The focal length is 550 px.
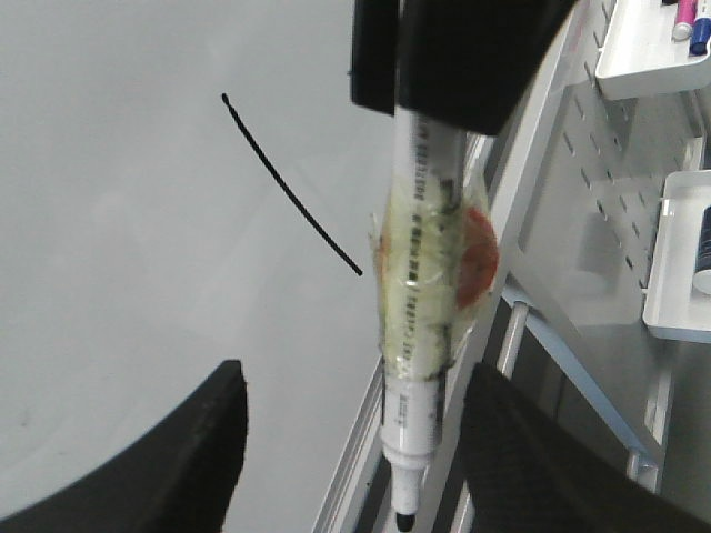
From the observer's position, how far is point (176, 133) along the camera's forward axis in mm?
175

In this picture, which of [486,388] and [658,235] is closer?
[486,388]

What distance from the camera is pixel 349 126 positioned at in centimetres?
23.6

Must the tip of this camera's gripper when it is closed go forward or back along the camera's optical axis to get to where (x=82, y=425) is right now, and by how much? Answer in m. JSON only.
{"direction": "forward", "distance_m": 0.037}

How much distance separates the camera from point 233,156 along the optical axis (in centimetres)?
19.2

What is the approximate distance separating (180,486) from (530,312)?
31.8 centimetres

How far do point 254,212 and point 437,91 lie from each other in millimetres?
114

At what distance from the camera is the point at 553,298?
373mm

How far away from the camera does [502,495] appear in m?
0.09

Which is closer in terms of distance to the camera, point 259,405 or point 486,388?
point 486,388

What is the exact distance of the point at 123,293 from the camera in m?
0.16

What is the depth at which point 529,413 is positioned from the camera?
0.09 meters

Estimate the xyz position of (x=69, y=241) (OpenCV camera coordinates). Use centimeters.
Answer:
(-7.9, -0.1, 15.2)

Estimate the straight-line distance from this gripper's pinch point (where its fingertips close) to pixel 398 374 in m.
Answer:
0.01

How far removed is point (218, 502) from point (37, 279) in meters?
0.09

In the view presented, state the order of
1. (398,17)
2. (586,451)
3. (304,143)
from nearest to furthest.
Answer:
(586,451), (398,17), (304,143)

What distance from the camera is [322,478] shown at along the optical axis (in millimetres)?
218

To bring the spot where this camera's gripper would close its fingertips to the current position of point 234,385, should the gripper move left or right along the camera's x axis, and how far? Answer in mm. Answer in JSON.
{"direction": "left", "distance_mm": 21}

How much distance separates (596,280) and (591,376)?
0.275 ft

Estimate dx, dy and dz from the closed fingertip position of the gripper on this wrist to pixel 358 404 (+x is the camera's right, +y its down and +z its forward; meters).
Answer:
(0.001, 0.035, 0.118)

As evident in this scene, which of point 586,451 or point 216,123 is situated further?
point 216,123

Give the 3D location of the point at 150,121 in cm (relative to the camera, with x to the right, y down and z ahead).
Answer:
(-6.3, -3.8, 16.8)

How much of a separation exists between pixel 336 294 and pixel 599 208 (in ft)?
1.07

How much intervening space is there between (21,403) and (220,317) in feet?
0.20

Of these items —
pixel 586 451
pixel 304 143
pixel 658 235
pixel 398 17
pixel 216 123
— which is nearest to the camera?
pixel 586 451

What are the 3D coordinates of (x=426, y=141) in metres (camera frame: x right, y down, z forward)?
(0.013, -0.020, 0.105)

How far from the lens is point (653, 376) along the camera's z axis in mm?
563
